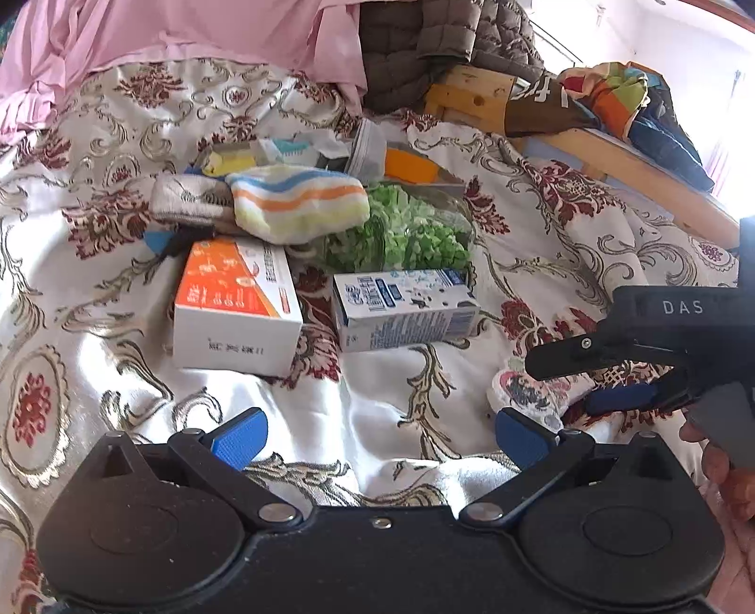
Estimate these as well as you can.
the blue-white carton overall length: 11.5 centimetres
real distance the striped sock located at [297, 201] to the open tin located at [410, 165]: 24.5 centimetres
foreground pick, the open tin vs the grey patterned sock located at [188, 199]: the grey patterned sock
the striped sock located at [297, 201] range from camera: 28.1 centimetres
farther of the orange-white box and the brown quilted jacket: the brown quilted jacket
